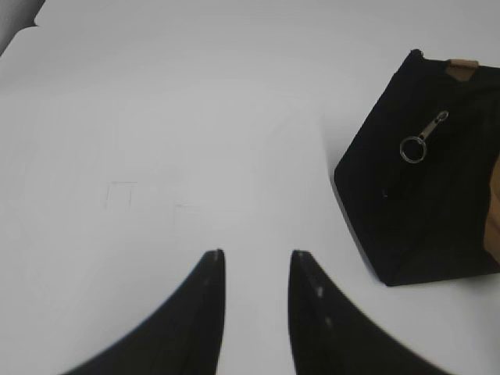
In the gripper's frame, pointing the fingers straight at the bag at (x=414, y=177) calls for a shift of 11 cm to the right and 3 cm down.
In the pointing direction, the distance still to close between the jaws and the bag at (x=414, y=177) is 16 cm.
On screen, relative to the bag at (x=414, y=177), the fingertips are lower.
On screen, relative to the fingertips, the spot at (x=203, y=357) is lower.
